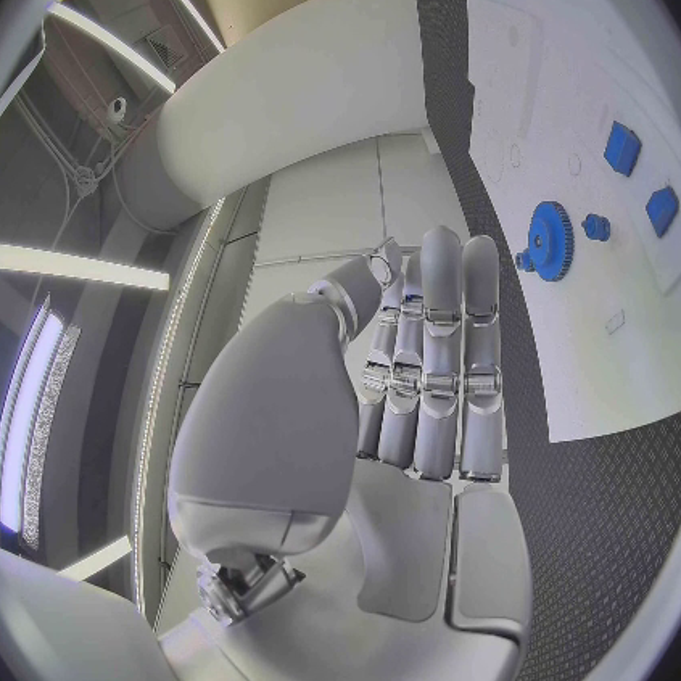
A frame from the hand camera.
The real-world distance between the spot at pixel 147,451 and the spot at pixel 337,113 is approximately 6.7 ft.
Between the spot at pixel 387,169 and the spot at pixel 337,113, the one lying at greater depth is the spot at pixel 387,169.
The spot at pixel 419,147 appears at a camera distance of 4.1 ft.
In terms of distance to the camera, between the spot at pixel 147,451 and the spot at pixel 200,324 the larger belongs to the spot at pixel 200,324.
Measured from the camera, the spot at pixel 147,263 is 4.6 ft away.
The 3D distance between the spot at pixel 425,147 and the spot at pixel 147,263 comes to 7.6 ft.
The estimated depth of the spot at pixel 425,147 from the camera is 4.0 ft.
